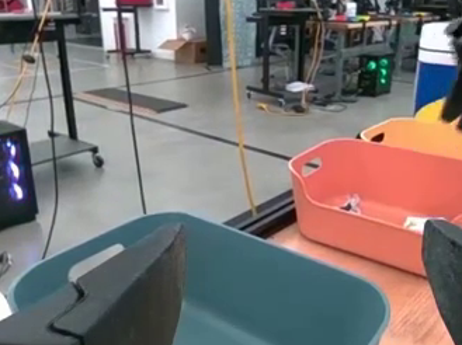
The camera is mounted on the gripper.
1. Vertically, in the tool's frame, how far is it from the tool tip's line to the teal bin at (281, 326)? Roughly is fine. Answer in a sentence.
Seen from the wrist camera, the teal bin sits off the gripper axis vertically, at 16 cm down.
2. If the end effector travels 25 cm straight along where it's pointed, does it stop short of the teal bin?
no
